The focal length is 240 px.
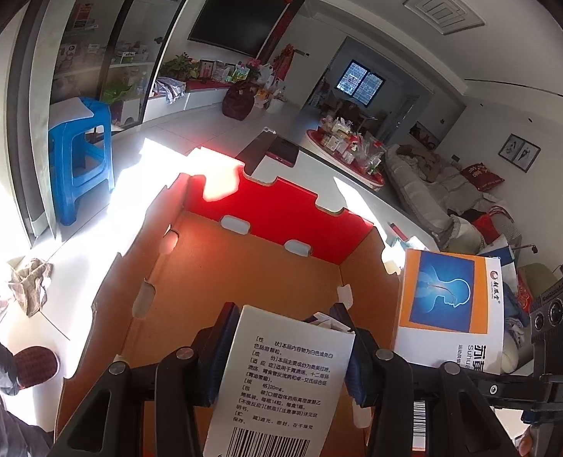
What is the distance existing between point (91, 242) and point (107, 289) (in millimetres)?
889

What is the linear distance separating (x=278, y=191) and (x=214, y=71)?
2.74 m

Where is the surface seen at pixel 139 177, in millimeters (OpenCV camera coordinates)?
(-757, -288, 1083)

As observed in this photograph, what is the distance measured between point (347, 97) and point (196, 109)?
4.71 m

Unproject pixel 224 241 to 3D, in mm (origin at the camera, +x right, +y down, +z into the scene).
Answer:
(-69, 15, 280)

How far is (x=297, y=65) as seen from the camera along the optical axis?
4320 mm

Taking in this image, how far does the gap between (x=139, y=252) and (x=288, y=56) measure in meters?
4.48

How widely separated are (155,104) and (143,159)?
20.64 inches

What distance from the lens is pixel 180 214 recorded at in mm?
276

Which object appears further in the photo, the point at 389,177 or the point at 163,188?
the point at 389,177

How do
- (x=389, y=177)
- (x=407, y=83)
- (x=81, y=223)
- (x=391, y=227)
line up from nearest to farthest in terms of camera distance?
(x=391, y=227), (x=81, y=223), (x=389, y=177), (x=407, y=83)

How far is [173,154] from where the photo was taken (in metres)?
1.38

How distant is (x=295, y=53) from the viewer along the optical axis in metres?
4.13

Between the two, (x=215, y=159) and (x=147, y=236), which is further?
(x=215, y=159)

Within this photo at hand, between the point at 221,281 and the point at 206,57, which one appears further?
the point at 206,57

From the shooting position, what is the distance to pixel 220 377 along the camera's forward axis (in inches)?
2.89

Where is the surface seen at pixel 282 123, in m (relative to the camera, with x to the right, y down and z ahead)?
(0.006, -1.474, 3.086)

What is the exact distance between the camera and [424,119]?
4294 millimetres

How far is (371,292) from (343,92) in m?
6.30

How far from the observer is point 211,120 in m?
2.06

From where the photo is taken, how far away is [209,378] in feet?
0.22

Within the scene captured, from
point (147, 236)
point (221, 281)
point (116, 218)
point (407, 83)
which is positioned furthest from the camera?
point (407, 83)

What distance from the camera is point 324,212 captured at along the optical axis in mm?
290
